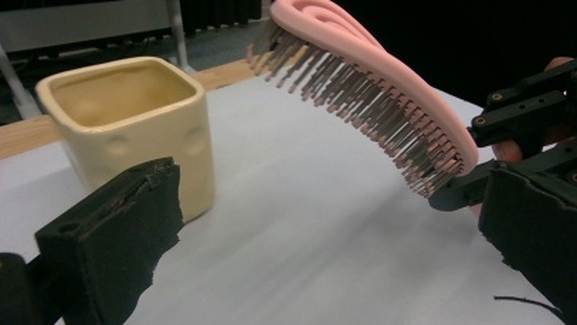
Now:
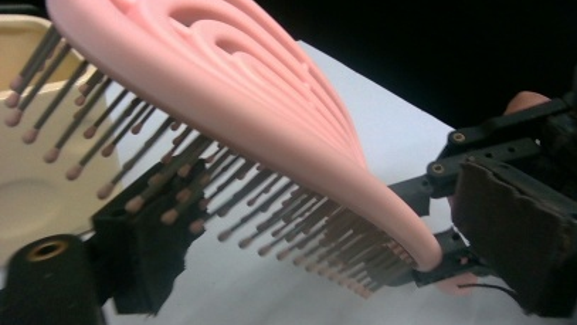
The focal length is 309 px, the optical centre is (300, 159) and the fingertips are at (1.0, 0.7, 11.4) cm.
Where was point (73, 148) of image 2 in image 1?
[189, 151]
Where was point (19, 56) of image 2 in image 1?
[139, 87]
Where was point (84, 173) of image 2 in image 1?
[195, 169]
